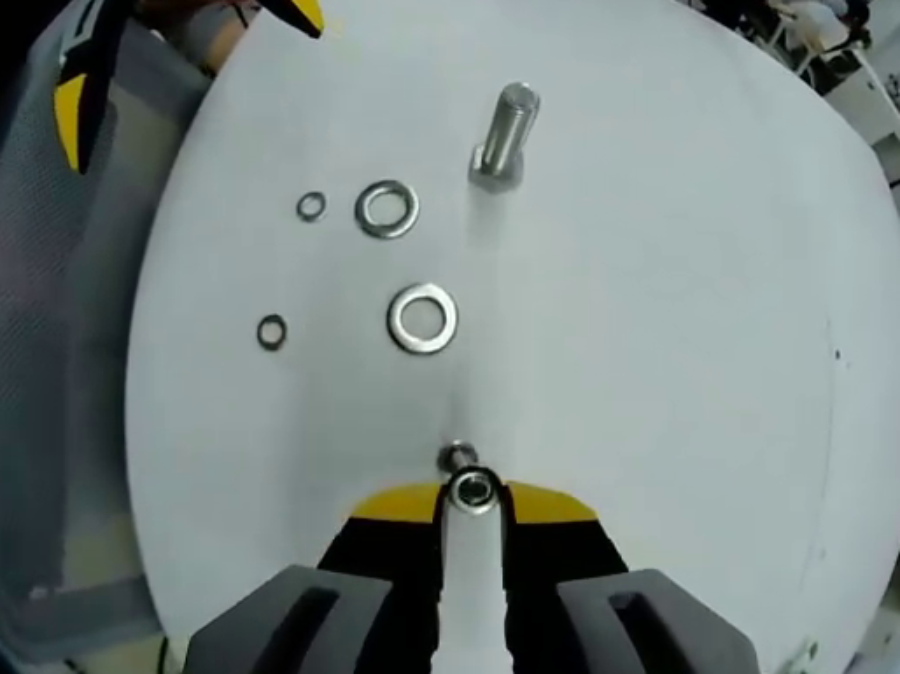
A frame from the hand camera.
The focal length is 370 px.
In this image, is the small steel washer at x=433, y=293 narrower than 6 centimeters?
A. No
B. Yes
B. Yes

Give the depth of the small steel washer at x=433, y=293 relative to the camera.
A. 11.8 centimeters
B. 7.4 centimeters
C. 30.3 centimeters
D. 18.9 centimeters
D. 18.9 centimeters

